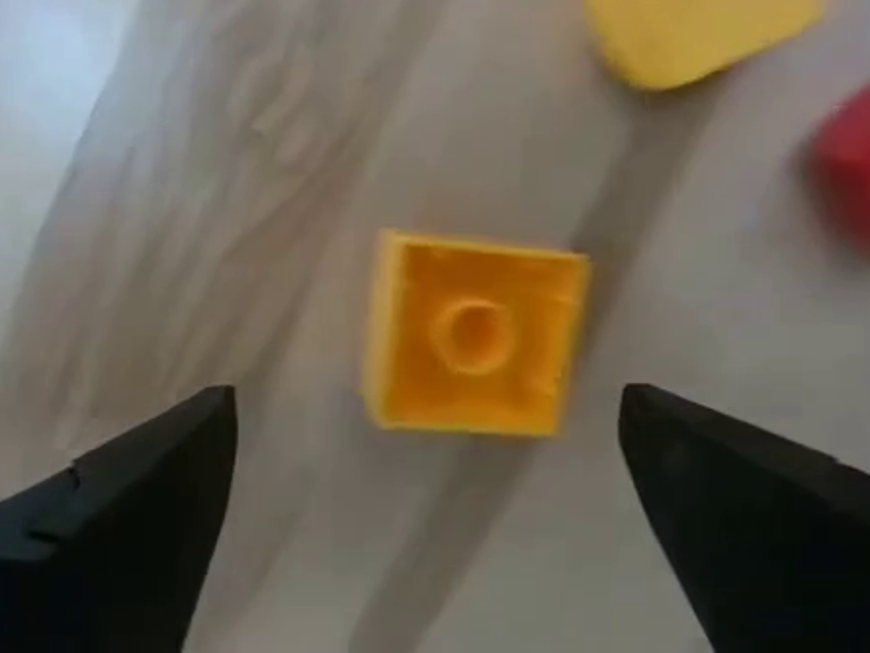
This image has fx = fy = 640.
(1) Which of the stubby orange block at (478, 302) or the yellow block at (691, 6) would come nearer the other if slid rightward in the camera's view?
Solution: The stubby orange block.
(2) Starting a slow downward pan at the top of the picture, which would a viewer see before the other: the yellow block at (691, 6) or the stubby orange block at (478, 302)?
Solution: The yellow block.
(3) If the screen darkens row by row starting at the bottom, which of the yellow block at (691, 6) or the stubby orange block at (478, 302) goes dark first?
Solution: The stubby orange block.
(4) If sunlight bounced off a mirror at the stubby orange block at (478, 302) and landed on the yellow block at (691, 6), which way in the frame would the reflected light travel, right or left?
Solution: Right.
